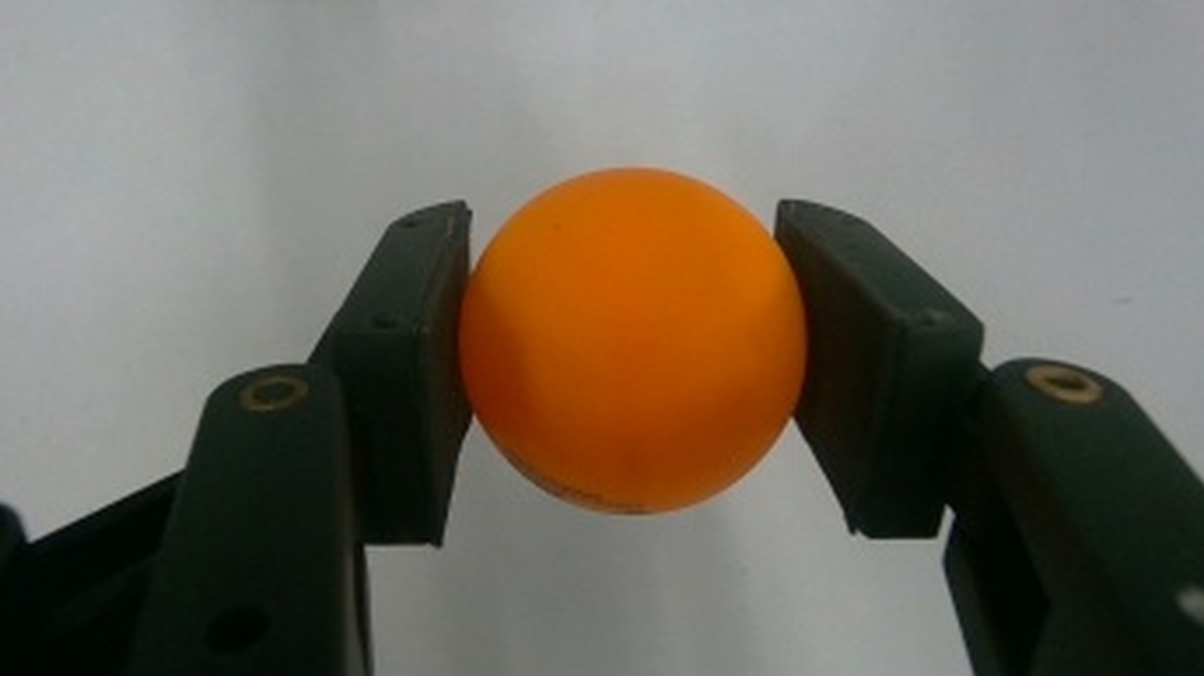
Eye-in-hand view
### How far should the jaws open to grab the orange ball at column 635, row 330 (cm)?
Just about 4.1 centimeters.

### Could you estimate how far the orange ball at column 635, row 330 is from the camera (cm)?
About 8.5 centimeters.

